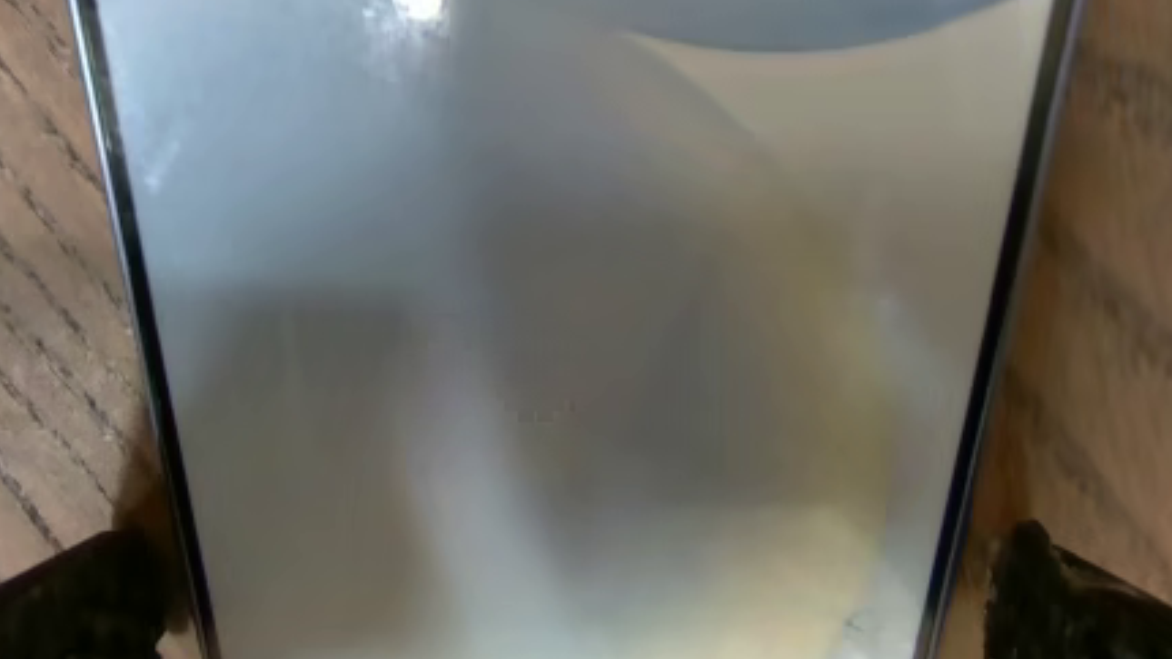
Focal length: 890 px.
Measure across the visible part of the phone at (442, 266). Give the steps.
True size ≈ 8.1 cm
Opposite edges: (124, 266), (1018, 266)
Apparent size = 1018 - 124 = 894 px
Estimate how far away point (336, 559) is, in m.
0.090
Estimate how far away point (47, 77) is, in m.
0.077
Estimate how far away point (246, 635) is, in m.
0.096
